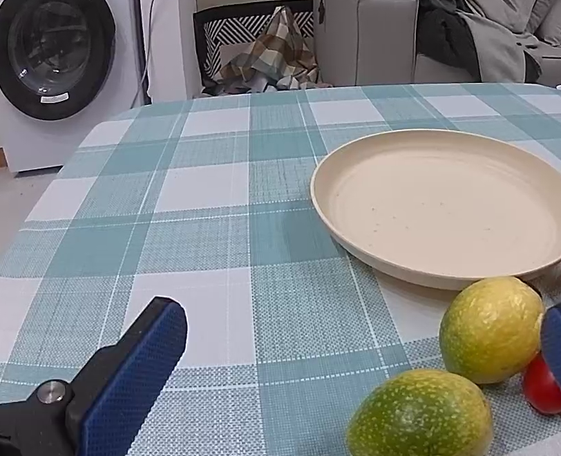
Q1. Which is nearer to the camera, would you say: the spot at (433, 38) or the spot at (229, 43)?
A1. That's the spot at (433, 38).

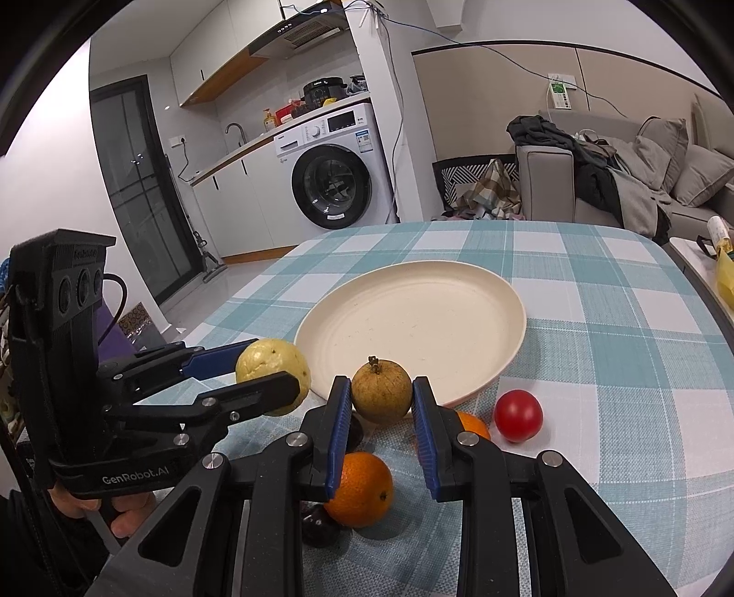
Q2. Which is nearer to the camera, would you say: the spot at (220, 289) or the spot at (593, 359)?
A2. That's the spot at (593, 359).

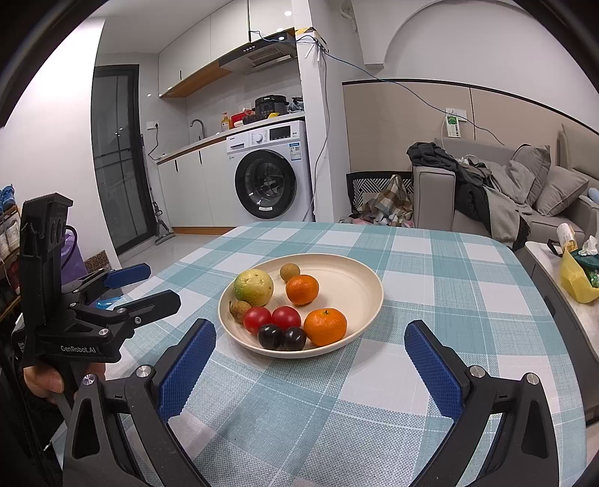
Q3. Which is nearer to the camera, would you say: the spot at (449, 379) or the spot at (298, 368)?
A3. That's the spot at (449, 379).

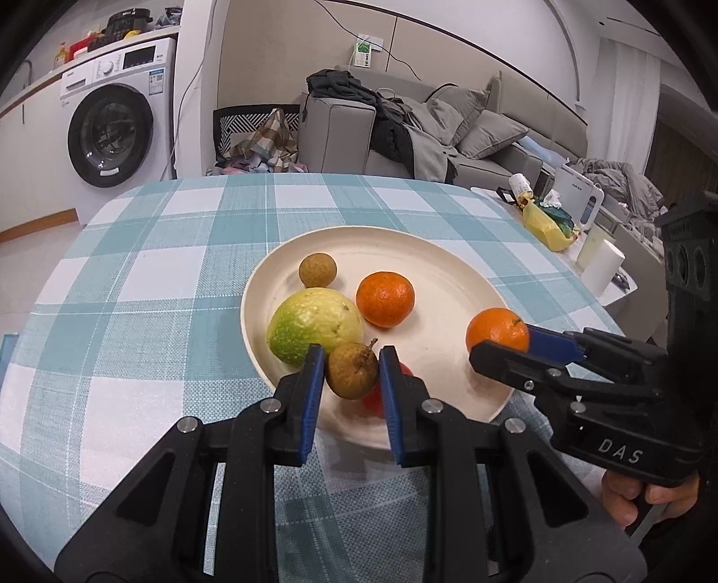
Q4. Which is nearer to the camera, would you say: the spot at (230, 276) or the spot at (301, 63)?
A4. That's the spot at (230, 276).

